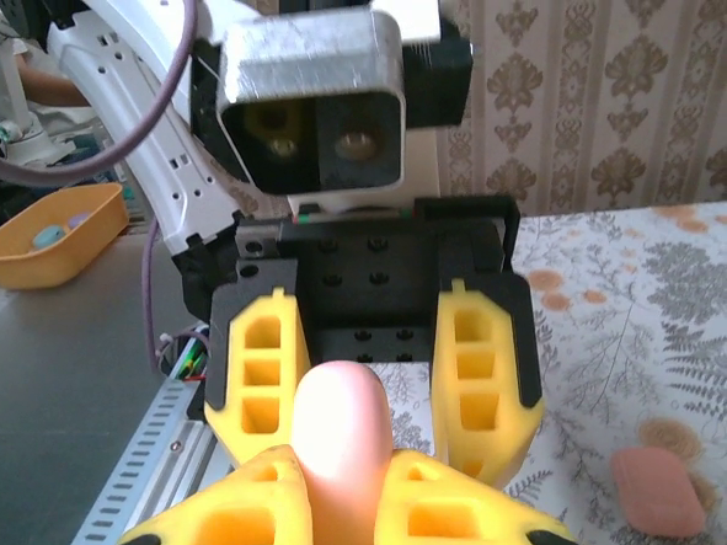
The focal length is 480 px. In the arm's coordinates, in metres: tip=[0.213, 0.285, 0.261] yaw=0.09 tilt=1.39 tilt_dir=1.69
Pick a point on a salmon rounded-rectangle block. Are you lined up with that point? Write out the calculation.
Salmon rounded-rectangle block: pixel (659, 493)
Where the gripper would land, going straight down: (343, 478)
Error right in the image ≈ 0.174 m
Error up in the image ≈ 0.117 m (measured in the arm's xy plane; from this camera angle, the point appears below the landing spot)
Image right, in the arm's axes = (cos(yaw), sin(yaw)) = (cos(0.09), sin(0.09)) = (0.996, 0.090)
Image up, in the arm's axes = (-sin(yaw), cos(yaw)) = (-0.090, 0.996)
Move = error right × image right + error up × image up = 0.174 × (0.996, 0.090) + 0.117 × (-0.090, 0.996) = (0.163, 0.132) m
Goal = tip + move = (0.213, 0.285) + (0.163, 0.132) = (0.376, 0.417) m
Length of the move = √(0.163² + 0.132²) = 0.210 m
Lined up (within 0.02 m)? 0.210 ≥ 0.02, so no
